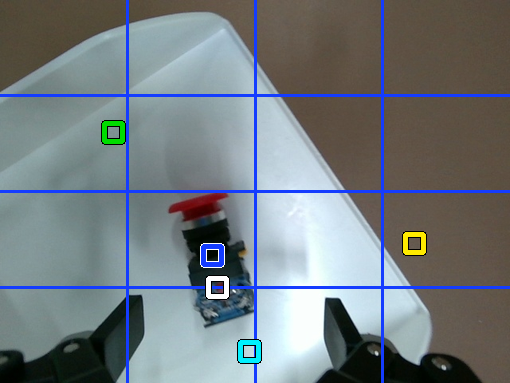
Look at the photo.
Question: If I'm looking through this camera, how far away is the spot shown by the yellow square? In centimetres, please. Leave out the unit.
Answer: 24

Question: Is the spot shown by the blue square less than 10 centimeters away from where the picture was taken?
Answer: no

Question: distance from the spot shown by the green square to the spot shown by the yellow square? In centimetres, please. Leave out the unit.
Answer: 24

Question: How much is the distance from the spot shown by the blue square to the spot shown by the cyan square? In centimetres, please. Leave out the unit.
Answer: 8

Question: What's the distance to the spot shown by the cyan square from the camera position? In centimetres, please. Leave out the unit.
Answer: 22

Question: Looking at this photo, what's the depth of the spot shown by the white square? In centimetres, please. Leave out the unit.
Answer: 20

